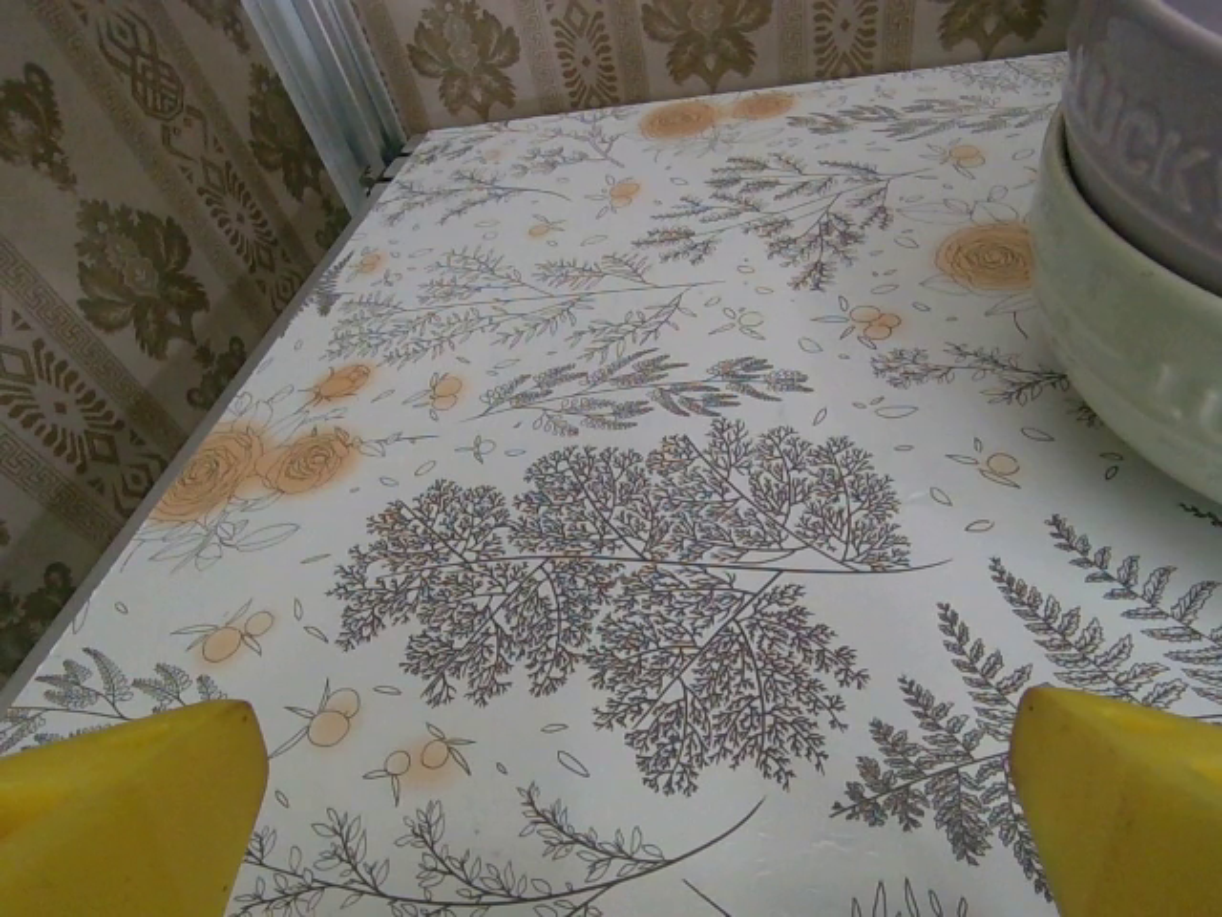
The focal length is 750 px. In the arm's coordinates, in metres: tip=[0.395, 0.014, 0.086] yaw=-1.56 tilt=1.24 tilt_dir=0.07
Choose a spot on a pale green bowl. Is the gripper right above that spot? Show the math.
Pale green bowl: pixel (1135, 333)
Where the gripper would land: (699, 889)
Gap right in the image ≈ 0.096 m
Gap up in the image ≈ 0.073 m
Image right, in the arm's axes = (cos(yaw), sin(yaw)) = (cos(-1.56), sin(-1.56)) = (0.011, -1.000)
Image up, in the arm's axes = (-sin(yaw), cos(yaw)) = (1.000, 0.011)
Move = gap right · image right + gap up · image up = 0.096 · (0.011, -1.000) + 0.073 · (1.000, 0.011) = (0.074, -0.095) m
Target = tip + move = (0.395, 0.014) + (0.074, -0.095) = (0.469, -0.081) m
Length of the move = √(0.074² + (-0.095)²) = 0.120 m
Lined up (within 0.02 m)? 0.120 ≥ 0.02, so no
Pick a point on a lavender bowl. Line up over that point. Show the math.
Lavender bowl: pixel (1142, 86)
Where the gripper would land: (699, 889)
Gap right in the image ≈ 0.092 m
Gap up in the image ≈ 0.086 m
Image right, in the arm's axes = (cos(yaw), sin(yaw)) = (cos(-1.56), sin(-1.56)) = (0.011, -1.000)
Image up, in the arm's axes = (-sin(yaw), cos(yaw)) = (1.000, 0.011)
Move = gap right · image right + gap up · image up = 0.092 · (0.011, -1.000) + 0.086 · (1.000, 0.011) = (0.087, -0.091) m
Target = tip + move = (0.395, 0.014) + (0.087, -0.091) = (0.482, -0.077) m
Length of the move = √(0.087² + (-0.091)²) = 0.126 m
Lined up before moving (within 0.02 m)? 0.126 ≥ 0.02, so no
